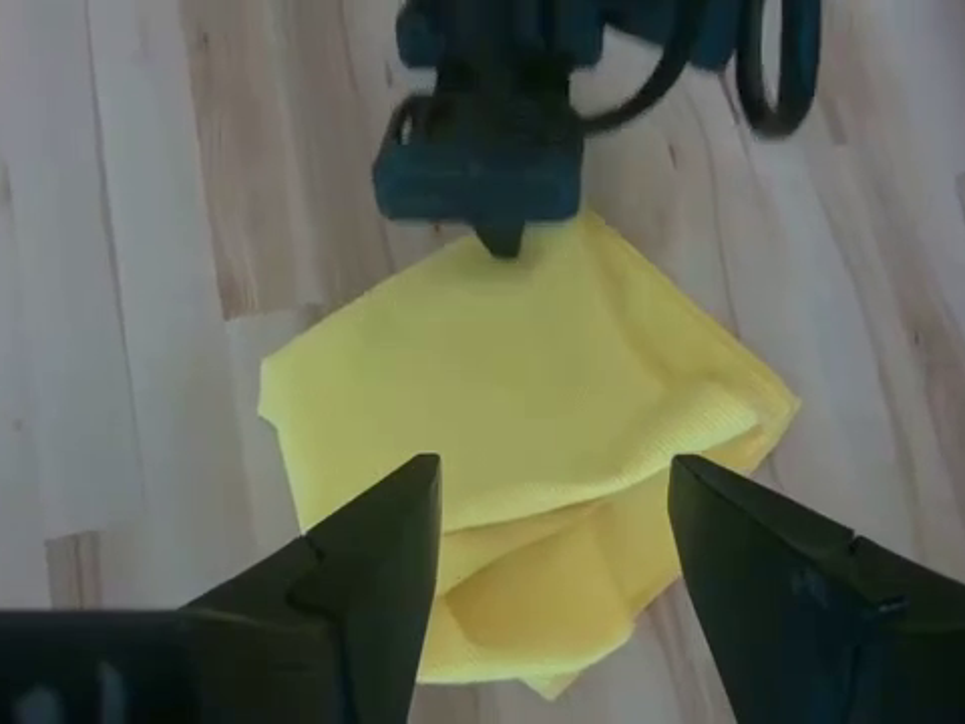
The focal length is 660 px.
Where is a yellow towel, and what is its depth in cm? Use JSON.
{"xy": [539, 365], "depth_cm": 27.2}
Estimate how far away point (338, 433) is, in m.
0.26
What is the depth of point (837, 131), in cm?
31.7
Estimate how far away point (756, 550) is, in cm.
7.7
